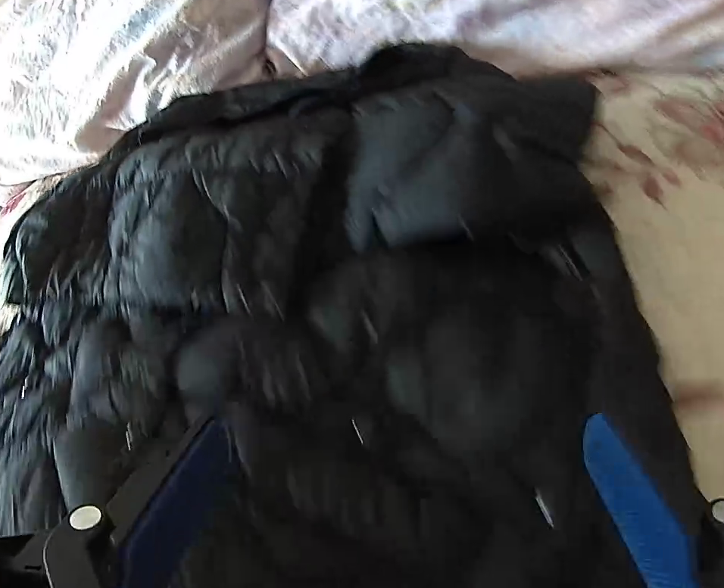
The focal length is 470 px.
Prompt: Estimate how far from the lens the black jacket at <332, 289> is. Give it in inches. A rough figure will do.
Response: 9 inches

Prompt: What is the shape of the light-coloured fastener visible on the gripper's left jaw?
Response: The fastener appears round.

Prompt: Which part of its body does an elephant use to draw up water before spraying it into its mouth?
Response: Its trunk

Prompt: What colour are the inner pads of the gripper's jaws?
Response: Blue

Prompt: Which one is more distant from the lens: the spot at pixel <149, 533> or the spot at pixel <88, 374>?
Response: the spot at pixel <88, 374>

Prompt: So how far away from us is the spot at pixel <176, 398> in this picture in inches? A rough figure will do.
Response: 9 inches

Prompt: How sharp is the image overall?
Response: Somewhat blurred by motion

